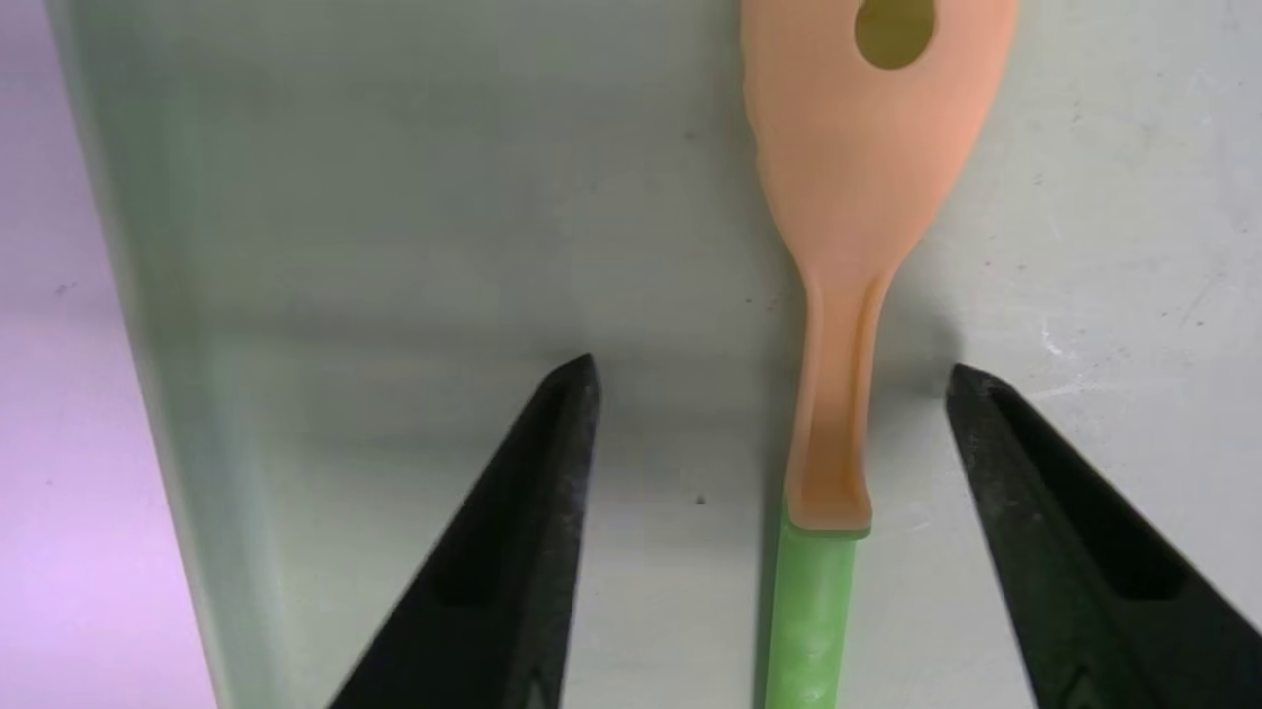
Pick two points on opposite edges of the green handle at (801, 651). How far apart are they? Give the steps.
Real size: about 1.5 cm
Opposite edges: (766, 645), (842, 658)
Apparent size = sqrt((842 - 766)^2 + (658 - 645)^2) = 77 px
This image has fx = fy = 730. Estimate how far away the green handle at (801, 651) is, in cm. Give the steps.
Distance = focal length * real size / apparent size = 730 * 1.5 / 77 = 14.2 cm
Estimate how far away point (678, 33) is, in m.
0.106
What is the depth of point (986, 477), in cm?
11.6
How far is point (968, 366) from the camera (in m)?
0.123
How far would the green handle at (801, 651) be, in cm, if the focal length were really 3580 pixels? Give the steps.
Distance = focal length * real size / apparent size = 3580 * 1.5 / 77 = 69.7 cm
